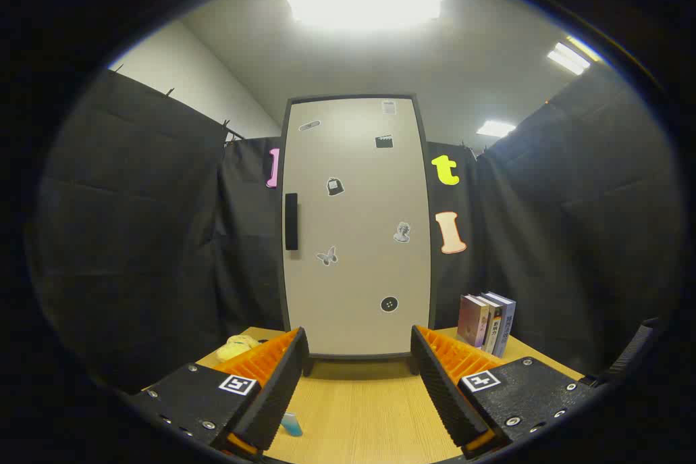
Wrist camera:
**Question:** Give me the width of the tall light-grey cabinet seen at (356,229), please. (in m) No need to be exact.
**Answer:** 0.34 meters

**Question:** I need the actual distance from the tall light-grey cabinet seen at (356,229) to the dark vertical handle seen at (291,221), not the on-screen one. (in m) No need to be exact.
**Answer:** 0.15 meters

**Question:** Quick one: depth of the tall light-grey cabinet seen at (356,229), in m? No need to be exact.
**Answer:** 0.50 meters

